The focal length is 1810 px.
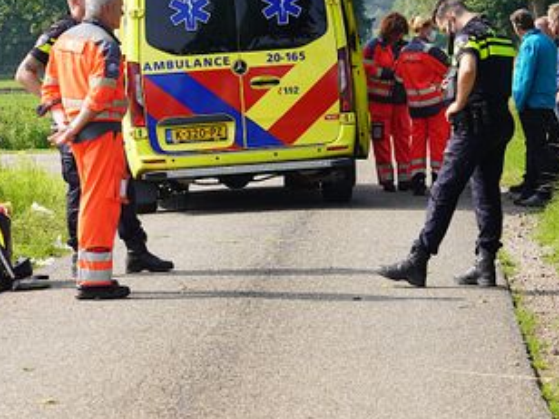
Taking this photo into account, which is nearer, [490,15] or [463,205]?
[463,205]

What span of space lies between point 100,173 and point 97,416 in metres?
3.44

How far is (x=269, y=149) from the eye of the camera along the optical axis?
15775mm

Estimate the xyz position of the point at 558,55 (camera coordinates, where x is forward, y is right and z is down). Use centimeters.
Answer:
(1751, 268, -149)

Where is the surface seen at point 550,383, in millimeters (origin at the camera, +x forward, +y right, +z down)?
(8194, 1215, 780)

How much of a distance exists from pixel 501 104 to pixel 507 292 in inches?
45.7

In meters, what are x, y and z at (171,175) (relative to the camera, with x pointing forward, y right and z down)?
(15.86, -0.95, -0.30)

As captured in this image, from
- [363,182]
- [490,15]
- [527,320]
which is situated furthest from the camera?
[490,15]

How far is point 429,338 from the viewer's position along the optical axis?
9.43 m

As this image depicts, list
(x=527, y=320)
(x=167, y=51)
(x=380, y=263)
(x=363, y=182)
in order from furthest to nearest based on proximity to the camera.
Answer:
(x=363, y=182), (x=167, y=51), (x=380, y=263), (x=527, y=320)

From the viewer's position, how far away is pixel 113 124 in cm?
1074

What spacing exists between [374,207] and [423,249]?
5.36 m

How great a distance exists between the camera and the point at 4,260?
11497 mm

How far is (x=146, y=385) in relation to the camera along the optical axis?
8168 mm

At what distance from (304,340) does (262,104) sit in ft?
21.7

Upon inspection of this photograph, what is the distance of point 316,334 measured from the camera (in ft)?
31.3

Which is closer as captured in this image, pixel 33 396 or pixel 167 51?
pixel 33 396

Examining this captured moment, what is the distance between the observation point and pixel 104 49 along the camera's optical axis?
34.5 feet

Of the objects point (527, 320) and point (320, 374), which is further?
point (527, 320)

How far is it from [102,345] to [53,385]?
41.2 inches

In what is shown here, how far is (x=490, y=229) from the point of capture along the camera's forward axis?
37.1 feet

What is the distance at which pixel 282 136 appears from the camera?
15784mm

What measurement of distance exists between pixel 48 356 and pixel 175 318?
1.30m
